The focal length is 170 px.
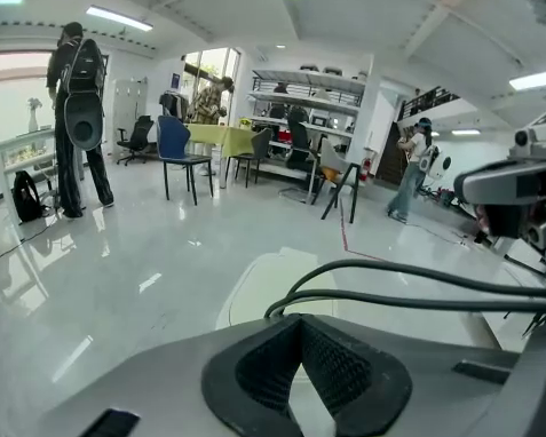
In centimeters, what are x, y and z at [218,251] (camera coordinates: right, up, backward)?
(-35.2, -20.3, -108.4)

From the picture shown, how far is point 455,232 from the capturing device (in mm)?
2250

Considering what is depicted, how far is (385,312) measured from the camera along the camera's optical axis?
0.747 metres

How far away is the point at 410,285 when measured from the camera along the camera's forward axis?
953 millimetres

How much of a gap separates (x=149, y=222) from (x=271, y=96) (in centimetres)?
261.7

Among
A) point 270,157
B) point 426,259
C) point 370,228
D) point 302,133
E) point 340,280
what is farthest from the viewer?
point 270,157

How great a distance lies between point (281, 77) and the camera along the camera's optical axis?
261.7 cm

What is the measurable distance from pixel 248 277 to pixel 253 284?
0.071ft

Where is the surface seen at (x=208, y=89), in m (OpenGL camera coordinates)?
(-1.010, 1.951, -2.307)

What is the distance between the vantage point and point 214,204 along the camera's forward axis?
174.9cm

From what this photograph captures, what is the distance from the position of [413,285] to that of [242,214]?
154.5 centimetres

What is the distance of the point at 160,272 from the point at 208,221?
63.2 centimetres

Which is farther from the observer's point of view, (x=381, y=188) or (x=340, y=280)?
(x=381, y=188)

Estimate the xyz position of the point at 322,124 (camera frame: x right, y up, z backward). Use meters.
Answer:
(0.758, 1.547, -2.577)

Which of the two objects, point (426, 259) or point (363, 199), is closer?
point (426, 259)

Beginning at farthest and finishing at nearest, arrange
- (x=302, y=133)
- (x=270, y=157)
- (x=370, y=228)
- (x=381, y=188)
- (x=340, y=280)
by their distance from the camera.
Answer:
1. (x=270, y=157)
2. (x=381, y=188)
3. (x=302, y=133)
4. (x=370, y=228)
5. (x=340, y=280)

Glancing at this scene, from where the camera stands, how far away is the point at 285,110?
265.3 cm

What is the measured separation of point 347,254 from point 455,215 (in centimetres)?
350.0

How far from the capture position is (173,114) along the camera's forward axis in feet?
14.372

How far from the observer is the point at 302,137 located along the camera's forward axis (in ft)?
6.973

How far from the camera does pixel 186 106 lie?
4614 millimetres

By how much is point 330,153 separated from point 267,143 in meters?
1.026

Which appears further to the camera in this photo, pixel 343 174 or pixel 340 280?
pixel 343 174
